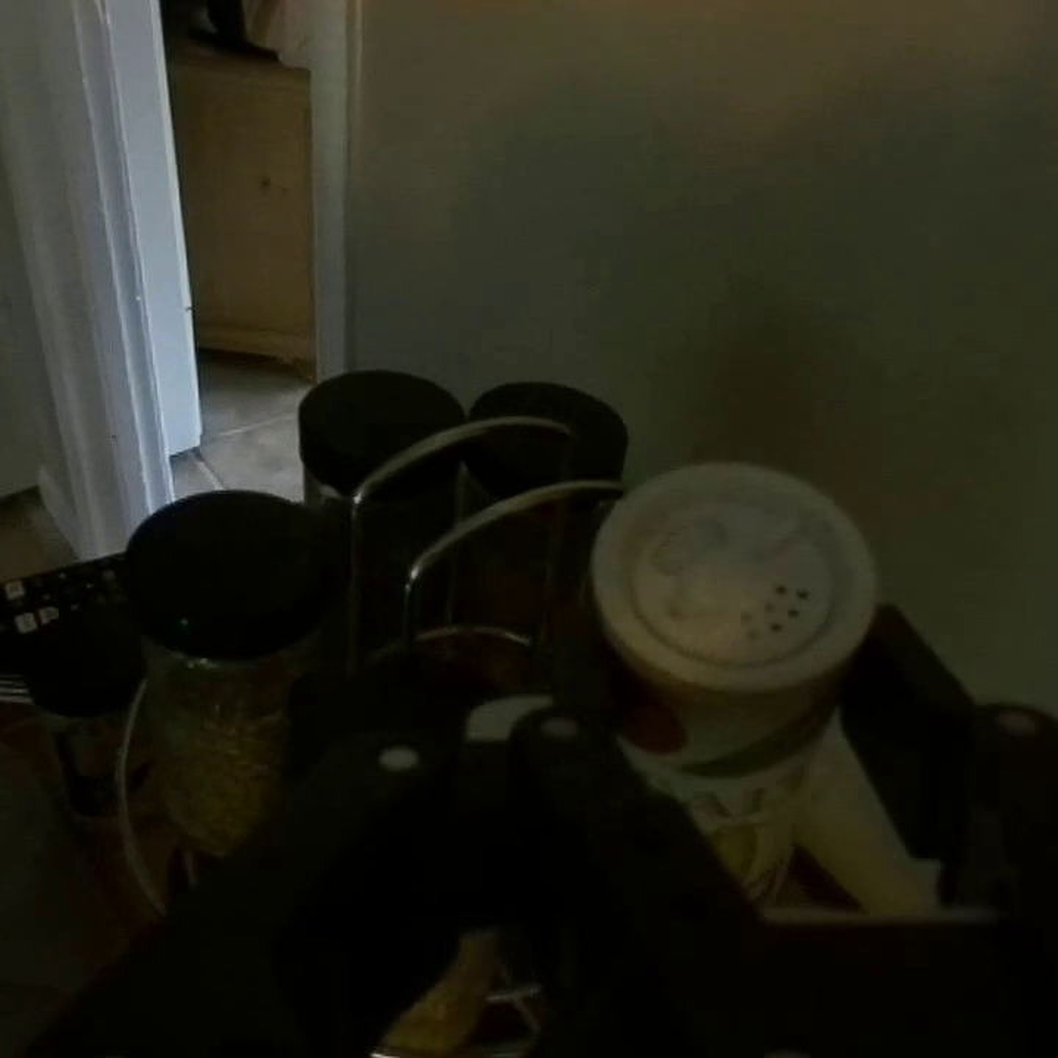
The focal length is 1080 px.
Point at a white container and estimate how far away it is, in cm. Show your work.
Pixel: (735, 567)
Edges: (602, 628), (832, 707)
Size in pixels = √((832 − 602)² + (707 − 628)²) = 243 px
Physical size ≈ 3.6 cm
Depth = focal length × physical size ÷ size in pixels = 1080 × 3.6 ÷ 243 = 16.0 cm
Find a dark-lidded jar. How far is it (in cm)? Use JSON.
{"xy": [231, 578], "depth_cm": 23.7}
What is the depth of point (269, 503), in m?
0.258
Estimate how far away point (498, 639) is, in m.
0.309
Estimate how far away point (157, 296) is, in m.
1.560
